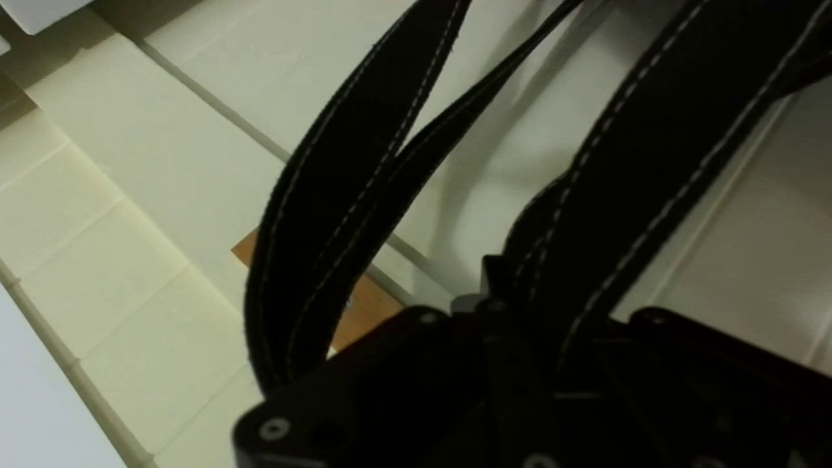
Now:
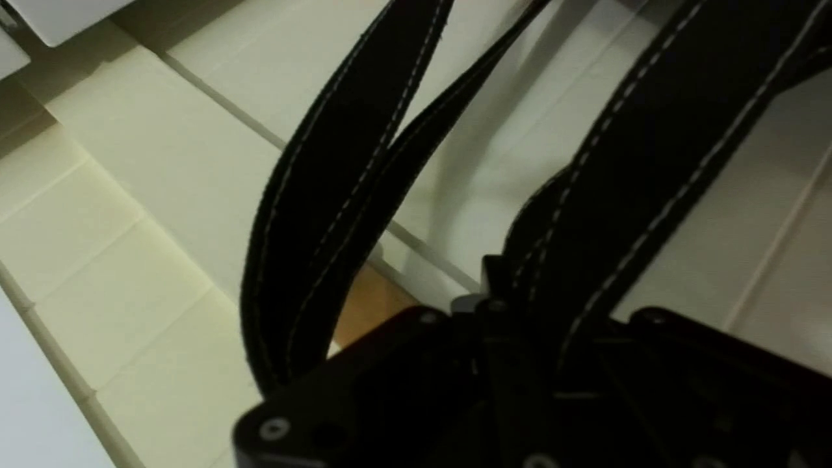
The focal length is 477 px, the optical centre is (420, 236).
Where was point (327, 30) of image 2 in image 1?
[300, 21]
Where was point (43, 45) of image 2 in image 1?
[23, 33]
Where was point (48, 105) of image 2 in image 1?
[28, 90]
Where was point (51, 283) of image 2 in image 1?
[35, 261]
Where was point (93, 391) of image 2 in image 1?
[77, 359]
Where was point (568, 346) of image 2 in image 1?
on the gripper
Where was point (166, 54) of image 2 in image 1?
[143, 41]
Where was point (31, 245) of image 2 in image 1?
[15, 225]
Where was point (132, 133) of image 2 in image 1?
[111, 119]
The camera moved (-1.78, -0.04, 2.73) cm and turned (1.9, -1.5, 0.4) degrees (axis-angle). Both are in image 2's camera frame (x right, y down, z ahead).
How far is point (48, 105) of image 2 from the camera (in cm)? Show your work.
Same point in image 1: (28, 90)
Lens distortion: small
With the camera's turn undone = (28, 90) rotated by (-1.9, 1.5, -0.4) degrees = (51, 113)
Disparity in y = 113 − 105 = 8 px, too small to triangulate
Estimated depth ≈ 37.8 cm
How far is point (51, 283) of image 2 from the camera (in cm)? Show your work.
Same point in image 1: (35, 261)
Lens distortion: small
With the camera's turn undone = (35, 261) rotated by (-1.9, 1.5, -0.4) degrees = (55, 279)
Disparity in x = 55 − 51 = 4 px, too small to triangulate
Estimated depth ≈ 31.7 cm
